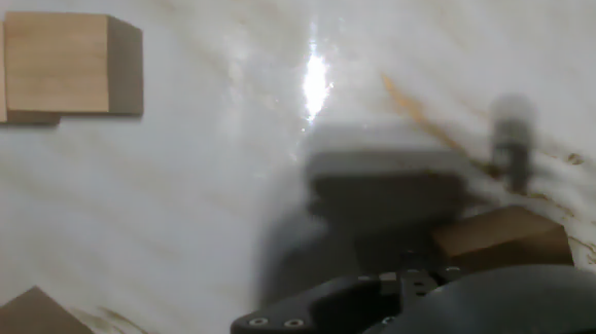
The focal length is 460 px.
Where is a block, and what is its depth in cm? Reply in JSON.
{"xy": [72, 50], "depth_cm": 22.9}
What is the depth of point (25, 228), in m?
0.275
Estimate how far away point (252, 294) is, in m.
0.279
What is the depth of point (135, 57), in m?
0.266
